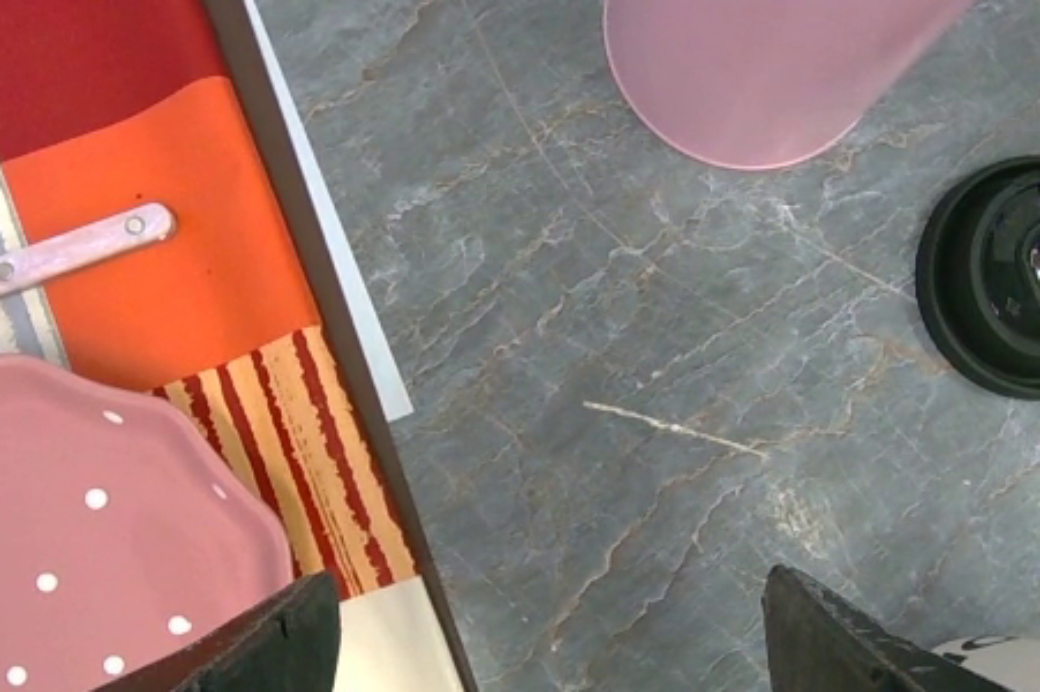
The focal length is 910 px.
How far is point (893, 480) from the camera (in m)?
0.33
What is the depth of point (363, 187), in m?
0.32
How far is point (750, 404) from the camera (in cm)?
32.8
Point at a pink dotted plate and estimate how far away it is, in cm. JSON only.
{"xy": [31, 529], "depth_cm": 30.1}
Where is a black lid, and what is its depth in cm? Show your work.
Pixel: (1036, 261)
Edge pixels: (1036, 158), (1036, 397)
Span in pixels = 397 - 158 = 239 px
True span ≈ 8.7 cm
Depth = focal length · true span / span in pixels = 910 · 8.7 / 239 = 33.1 cm
